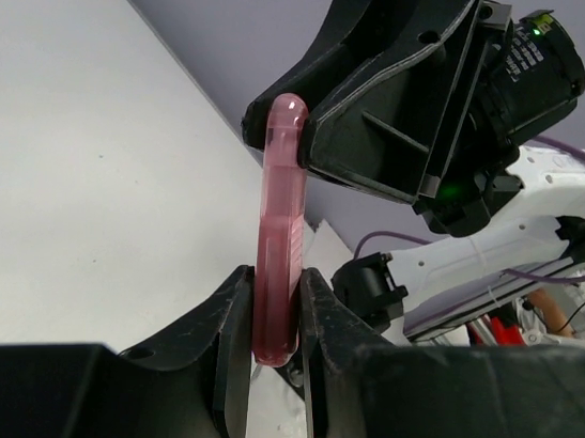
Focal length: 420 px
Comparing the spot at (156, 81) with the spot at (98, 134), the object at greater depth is the spot at (156, 81).
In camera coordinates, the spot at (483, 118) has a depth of 25 cm.
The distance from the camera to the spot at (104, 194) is 42 cm.
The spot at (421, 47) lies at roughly 15 cm from the camera.
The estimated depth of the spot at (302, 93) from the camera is 14 cm.
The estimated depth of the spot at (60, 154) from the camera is 40 cm.
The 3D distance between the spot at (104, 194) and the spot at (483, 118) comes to 35 cm.
